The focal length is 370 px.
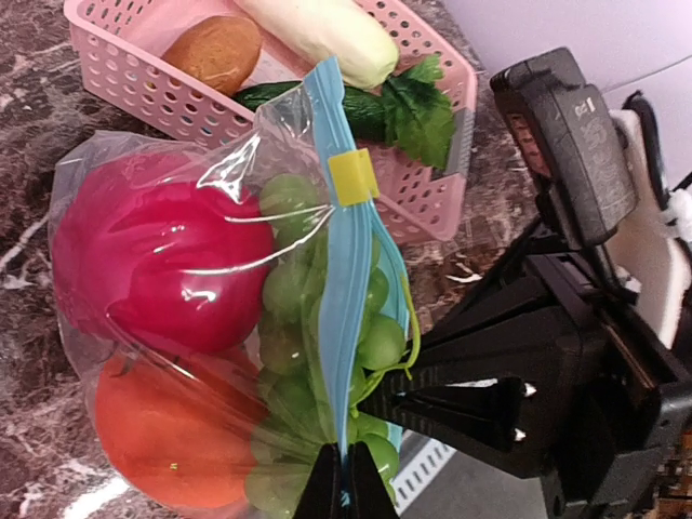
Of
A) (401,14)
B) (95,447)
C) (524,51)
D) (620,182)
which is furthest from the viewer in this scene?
(524,51)

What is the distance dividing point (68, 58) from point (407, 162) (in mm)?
304

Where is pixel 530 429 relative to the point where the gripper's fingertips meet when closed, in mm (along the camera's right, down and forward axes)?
(61, 2, 10)

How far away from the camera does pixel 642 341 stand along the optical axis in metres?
0.08

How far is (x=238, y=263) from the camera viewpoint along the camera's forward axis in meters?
0.11

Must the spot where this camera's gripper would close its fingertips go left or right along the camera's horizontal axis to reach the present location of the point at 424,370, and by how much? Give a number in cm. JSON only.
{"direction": "right", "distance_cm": 2.6}

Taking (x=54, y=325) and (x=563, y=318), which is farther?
(x=54, y=325)

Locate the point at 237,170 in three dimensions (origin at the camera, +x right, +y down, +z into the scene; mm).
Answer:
(-31, -28, 109)

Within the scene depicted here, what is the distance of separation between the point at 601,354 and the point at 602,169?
0.05 m

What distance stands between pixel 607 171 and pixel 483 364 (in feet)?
0.22

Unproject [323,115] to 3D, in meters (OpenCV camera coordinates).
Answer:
(-0.003, -0.038, 0.092)

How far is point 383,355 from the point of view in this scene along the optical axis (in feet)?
0.36

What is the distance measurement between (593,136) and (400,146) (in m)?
0.25

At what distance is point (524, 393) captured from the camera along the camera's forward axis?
0.10m

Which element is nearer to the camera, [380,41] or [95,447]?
[95,447]

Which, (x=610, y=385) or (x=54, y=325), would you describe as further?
(x=54, y=325)

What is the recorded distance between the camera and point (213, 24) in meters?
0.20

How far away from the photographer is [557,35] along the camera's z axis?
0.45 meters

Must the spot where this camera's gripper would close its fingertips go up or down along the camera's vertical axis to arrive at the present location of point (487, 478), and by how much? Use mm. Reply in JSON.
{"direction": "down", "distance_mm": 199}

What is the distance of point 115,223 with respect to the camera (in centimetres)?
9.7

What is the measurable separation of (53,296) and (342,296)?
0.20 m

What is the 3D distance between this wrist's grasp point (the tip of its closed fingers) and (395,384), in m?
0.04

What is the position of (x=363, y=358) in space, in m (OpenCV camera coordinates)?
(0.008, 0.030, 0.112)

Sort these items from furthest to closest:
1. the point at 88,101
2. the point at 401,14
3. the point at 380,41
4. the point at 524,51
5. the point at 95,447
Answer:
1. the point at 524,51
2. the point at 401,14
3. the point at 380,41
4. the point at 88,101
5. the point at 95,447

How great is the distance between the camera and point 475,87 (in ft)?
1.02

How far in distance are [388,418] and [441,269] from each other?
0.834 ft

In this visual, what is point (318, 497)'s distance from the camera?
0.213 feet
